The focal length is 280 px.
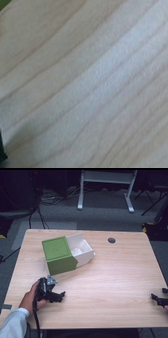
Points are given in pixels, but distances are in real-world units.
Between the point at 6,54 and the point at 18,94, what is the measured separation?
19 millimetres

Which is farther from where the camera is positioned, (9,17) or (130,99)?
(9,17)

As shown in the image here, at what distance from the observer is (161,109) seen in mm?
97

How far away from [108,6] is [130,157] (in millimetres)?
65

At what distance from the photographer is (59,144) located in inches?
3.74

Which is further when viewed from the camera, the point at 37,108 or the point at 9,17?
the point at 9,17

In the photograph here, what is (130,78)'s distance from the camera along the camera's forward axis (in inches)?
4.10

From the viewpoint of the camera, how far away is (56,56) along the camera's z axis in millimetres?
112

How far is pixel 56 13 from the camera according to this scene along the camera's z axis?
0.122 meters

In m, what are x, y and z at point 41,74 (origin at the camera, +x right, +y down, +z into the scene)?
(-0.016, -0.003, 0.109)

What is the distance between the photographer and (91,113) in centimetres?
9.9

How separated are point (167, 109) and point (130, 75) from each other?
0.019 m

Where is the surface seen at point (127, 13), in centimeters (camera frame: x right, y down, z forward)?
(1.9, -3.0, 11.9)

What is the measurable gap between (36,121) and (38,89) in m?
0.013

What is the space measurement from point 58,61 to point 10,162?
0.041m

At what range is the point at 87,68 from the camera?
108mm

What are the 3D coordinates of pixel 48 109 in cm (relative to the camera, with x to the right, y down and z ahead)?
(-1.2, 1.0, 10.1)

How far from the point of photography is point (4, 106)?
0.104 metres

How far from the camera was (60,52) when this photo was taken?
0.113m

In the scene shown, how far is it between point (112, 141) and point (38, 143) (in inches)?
1.00
